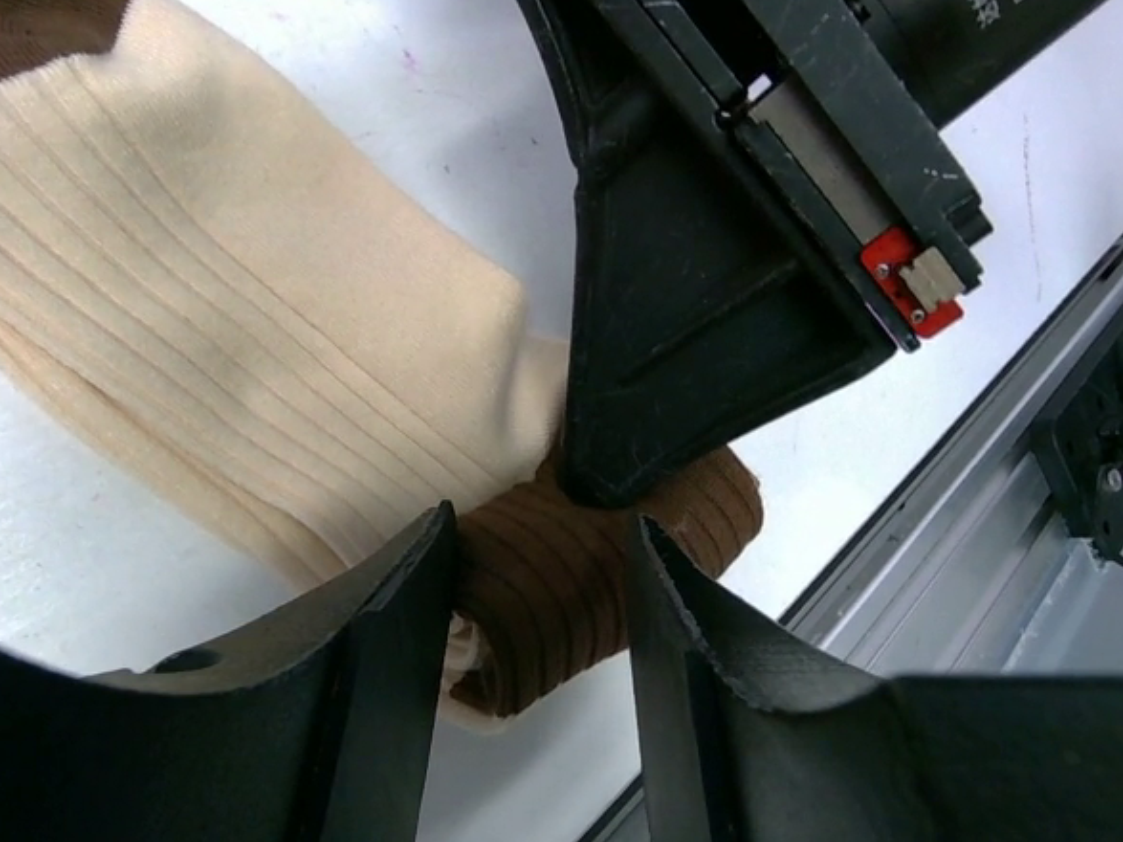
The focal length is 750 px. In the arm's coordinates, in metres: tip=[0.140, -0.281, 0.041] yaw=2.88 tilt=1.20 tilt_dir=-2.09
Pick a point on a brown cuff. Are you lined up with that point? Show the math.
Brown cuff: pixel (544, 559)
Spot straight below the gripper: (516, 532)
Error right in the image: about 0.005 m
Error up in the image: about -0.006 m
Image right, in the arm's axes = (cos(yaw), sin(yaw)) = (cos(2.88), sin(2.88)) = (-0.966, 0.259)
Image up, in the arm's axes = (-sin(yaw), cos(yaw)) = (-0.259, -0.966)
Move = error right * image right + error up * image up = 0.005 * (-0.966, 0.259) + (-0.006) * (-0.259, -0.966) = (-0.003, 0.007) m
Target = tip + move = (0.140, -0.281) + (-0.003, 0.007) = (0.137, -0.274) m
Length of the move = sqrt((-0.003)^2 + 0.007^2) = 0.008 m
Lined up (within 0.02 m)? 0.008 < 0.02, so yes
